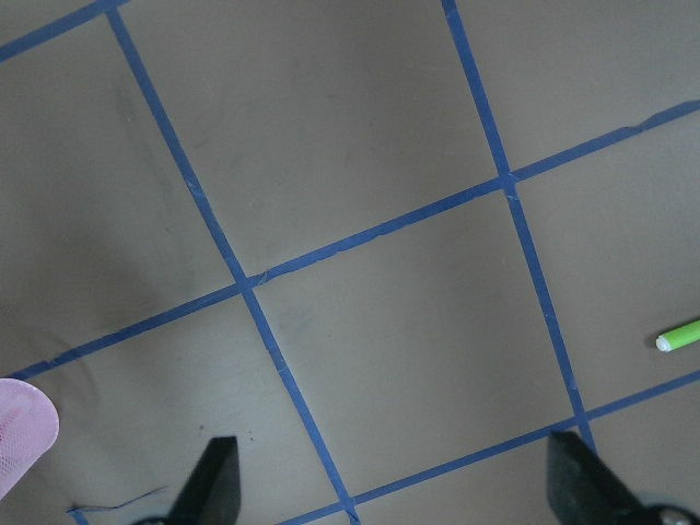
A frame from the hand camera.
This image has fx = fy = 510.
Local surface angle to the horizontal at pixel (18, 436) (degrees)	87 degrees
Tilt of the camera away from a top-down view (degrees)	15 degrees
